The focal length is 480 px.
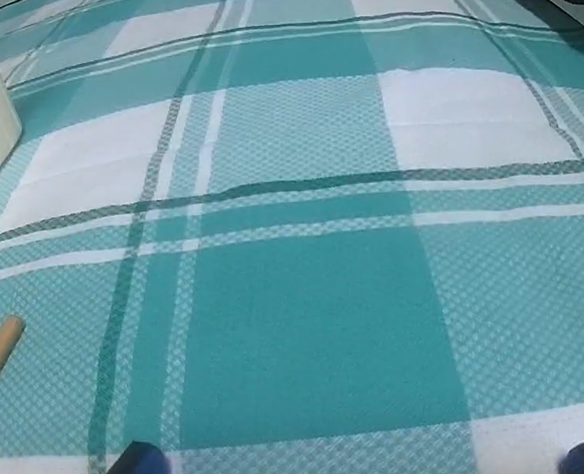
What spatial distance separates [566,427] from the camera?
0.097 m

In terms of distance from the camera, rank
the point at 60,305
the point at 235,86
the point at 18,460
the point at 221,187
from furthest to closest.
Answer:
the point at 235,86 → the point at 221,187 → the point at 60,305 → the point at 18,460

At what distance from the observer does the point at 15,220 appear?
0.601 ft

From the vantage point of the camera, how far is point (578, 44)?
262 mm

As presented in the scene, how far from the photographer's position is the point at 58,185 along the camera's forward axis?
194 millimetres

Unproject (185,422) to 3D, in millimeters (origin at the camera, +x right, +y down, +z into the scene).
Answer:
(-28, 46, 114)

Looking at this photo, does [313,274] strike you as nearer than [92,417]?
No

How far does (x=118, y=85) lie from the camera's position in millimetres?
257

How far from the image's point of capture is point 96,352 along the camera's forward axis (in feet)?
0.432

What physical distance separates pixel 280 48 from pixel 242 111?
7.0 cm

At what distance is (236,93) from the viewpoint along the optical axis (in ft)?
0.745

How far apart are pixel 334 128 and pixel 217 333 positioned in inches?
4.06

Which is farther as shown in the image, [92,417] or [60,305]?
[60,305]

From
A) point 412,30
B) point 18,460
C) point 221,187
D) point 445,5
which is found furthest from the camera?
point 445,5

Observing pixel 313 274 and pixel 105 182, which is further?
pixel 105 182

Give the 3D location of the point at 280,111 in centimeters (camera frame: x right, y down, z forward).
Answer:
(-0.6, -5.6, 20.9)

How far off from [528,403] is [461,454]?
0.075ft

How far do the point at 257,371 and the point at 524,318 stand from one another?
7.5 centimetres

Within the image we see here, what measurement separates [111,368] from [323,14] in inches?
10.26

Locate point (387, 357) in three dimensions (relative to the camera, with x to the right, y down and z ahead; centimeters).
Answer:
(2.4, 3.1, 11.9)

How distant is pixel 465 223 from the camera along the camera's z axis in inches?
5.91

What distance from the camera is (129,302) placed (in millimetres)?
144

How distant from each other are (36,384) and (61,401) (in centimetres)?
1.3
